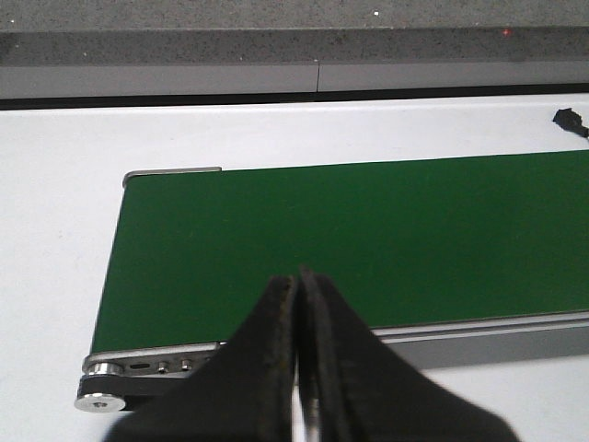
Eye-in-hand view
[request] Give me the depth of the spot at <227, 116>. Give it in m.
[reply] 0.538
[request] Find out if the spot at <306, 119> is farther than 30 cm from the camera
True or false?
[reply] True.
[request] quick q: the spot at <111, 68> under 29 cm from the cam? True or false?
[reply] False.
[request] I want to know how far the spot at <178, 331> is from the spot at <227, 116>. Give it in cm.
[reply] 31.4
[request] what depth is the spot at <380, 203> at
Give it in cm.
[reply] 35.6
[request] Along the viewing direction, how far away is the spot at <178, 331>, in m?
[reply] 0.282
